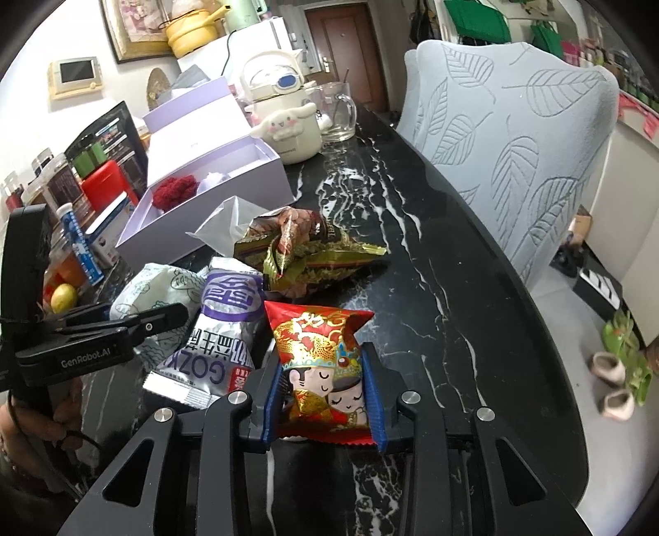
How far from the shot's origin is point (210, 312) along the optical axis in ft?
0.414

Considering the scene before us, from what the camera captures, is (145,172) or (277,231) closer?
(277,231)

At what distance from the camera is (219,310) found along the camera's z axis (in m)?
0.130

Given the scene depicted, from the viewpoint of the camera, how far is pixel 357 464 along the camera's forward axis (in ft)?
0.337

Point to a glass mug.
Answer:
[338,111]

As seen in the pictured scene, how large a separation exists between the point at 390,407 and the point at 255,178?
24.8cm

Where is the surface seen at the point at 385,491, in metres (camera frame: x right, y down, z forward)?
(0.030, 0.102, 0.089)

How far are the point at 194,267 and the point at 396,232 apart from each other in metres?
0.205

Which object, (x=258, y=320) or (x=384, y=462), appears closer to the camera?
(x=384, y=462)

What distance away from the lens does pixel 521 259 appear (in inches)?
10.00

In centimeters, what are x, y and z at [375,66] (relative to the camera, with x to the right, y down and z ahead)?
(74.9, -311.7, 264.9)

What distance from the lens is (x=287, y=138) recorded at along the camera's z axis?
0.314 metres

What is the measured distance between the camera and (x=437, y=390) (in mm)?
119

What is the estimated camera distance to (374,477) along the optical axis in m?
0.096

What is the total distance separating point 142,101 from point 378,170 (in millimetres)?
990

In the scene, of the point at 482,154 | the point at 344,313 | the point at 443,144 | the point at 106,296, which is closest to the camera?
the point at 344,313

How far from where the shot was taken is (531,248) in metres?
0.236

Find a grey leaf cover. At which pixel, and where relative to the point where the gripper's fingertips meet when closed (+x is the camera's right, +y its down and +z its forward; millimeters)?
(514, 144), offset (255, -221, 103)

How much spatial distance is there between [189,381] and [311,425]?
6.8 cm
